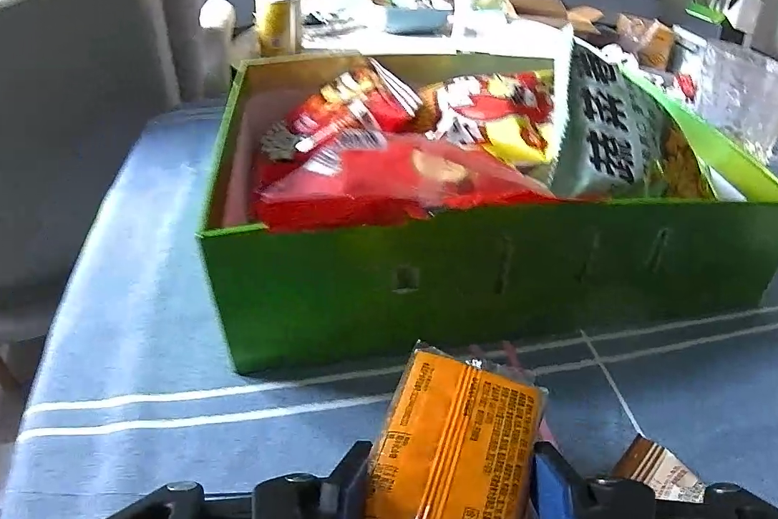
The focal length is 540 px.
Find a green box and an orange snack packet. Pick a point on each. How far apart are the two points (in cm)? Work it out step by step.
Green box: at (492, 287), depth ≈ 20.6 cm
Orange snack packet: at (459, 459), depth ≈ 12.5 cm
Difference in the image plane ≈ 4.9 cm
Depth difference = 20.6 - 12.5 = 8.1 cm
Straight-line distance = √(difference in the image plane² + depth difference²) = √(4.9² + 8.1²) = 9.5 cm
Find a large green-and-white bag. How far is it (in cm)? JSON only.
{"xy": [606, 129], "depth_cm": 19.9}
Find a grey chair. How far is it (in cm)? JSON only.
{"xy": [19, 101], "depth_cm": 35.9}
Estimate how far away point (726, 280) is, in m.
0.239
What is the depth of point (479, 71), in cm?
33.4
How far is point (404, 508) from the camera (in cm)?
11.7
